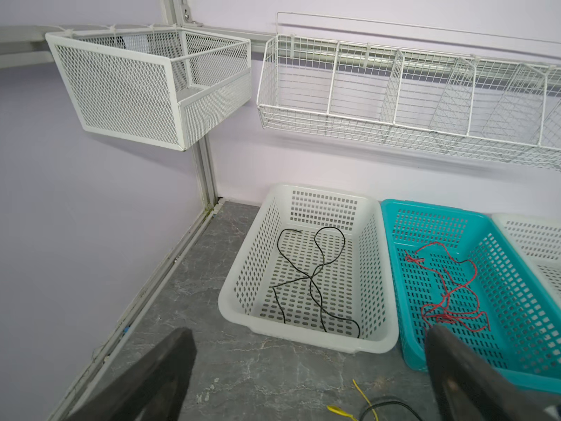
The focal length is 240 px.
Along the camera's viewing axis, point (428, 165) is 54.9 cm out.
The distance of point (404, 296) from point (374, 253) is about 11.4 cm.
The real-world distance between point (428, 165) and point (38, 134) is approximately 69.8 cm.
